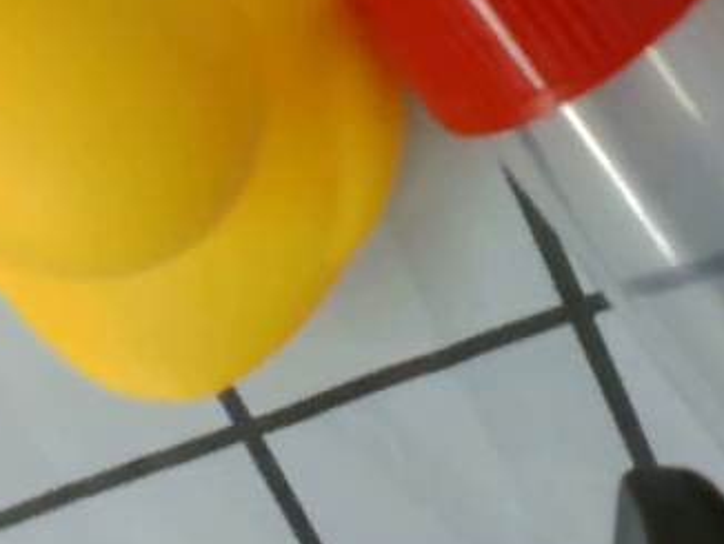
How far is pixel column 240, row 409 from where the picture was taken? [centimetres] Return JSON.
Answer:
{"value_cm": 15.6}
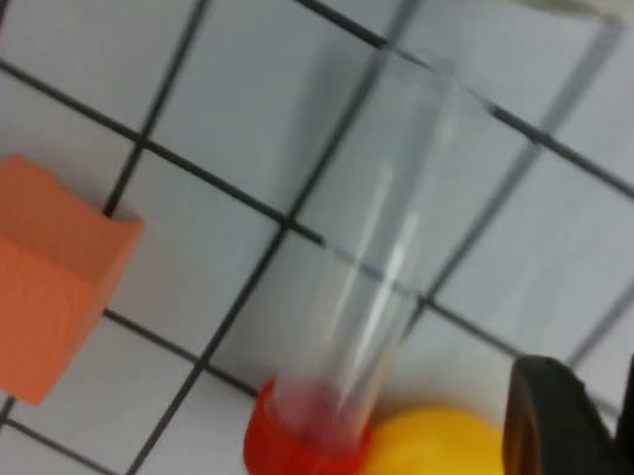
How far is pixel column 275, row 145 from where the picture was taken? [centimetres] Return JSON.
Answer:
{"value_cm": 17.4}
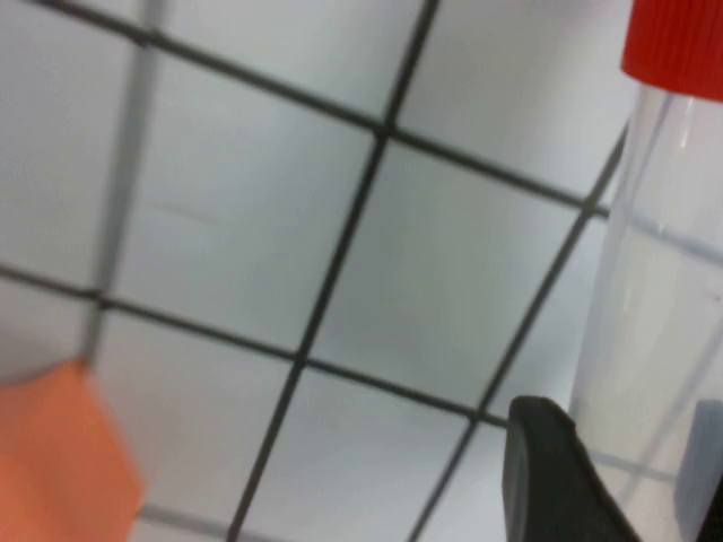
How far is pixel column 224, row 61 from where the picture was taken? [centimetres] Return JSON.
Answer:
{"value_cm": 11.6}
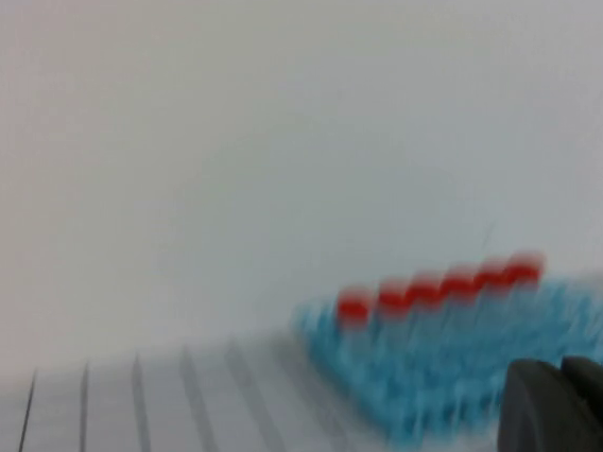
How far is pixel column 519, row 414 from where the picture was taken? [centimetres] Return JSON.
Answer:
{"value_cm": 10.2}
